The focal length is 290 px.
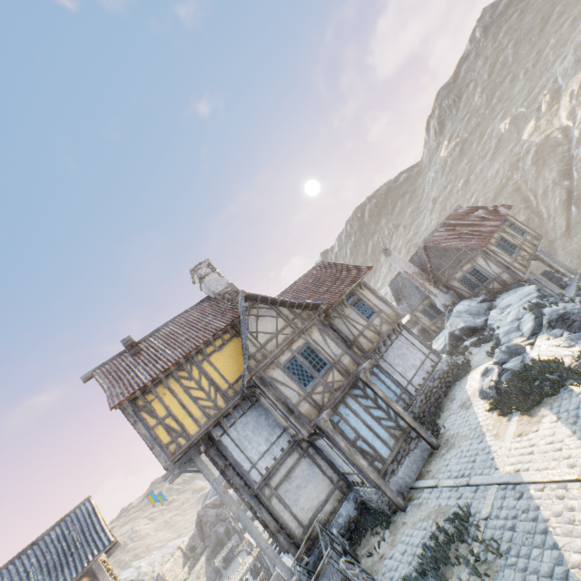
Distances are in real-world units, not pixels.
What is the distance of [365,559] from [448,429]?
18.0ft

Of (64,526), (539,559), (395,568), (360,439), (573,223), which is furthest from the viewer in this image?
(573,223)

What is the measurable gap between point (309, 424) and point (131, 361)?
349 inches

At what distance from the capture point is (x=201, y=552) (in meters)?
43.5

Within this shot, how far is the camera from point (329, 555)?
333 inches

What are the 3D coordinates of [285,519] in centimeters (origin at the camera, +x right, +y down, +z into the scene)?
(-19, 885, 1121)

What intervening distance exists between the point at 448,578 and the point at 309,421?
5597mm

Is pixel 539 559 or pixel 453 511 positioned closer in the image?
pixel 539 559

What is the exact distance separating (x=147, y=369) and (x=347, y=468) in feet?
30.8

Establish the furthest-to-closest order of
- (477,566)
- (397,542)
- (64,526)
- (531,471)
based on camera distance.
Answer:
(64,526), (397,542), (531,471), (477,566)

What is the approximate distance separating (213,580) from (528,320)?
1935 inches

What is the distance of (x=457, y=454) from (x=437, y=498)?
1692mm

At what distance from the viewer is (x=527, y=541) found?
5812 millimetres

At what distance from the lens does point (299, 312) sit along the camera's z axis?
1365 cm

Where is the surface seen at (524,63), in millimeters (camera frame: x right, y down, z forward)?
(56026, -54503, 69625)

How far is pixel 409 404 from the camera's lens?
14000 millimetres

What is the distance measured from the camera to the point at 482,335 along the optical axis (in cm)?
1571

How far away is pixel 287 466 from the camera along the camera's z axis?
12.2 metres

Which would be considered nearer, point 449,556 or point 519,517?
point 519,517

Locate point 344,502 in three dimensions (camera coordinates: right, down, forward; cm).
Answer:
(222, 869, 1191)

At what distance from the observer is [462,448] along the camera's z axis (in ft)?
32.7

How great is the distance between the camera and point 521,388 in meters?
9.12

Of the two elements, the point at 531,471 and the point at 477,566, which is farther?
the point at 531,471
